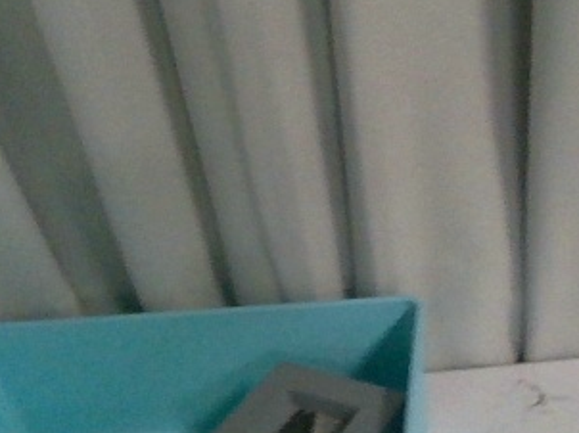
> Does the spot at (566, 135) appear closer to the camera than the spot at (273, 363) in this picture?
yes
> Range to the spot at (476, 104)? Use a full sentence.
From the viewpoint of this photo, the spot at (476, 104) is 17.6 in away.
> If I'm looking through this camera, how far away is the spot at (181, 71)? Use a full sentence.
The spot at (181, 71) is at a depth of 17.6 in.
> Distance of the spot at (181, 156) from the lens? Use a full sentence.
The distance from the camera to the spot at (181, 156) comes out to 19.3 in.
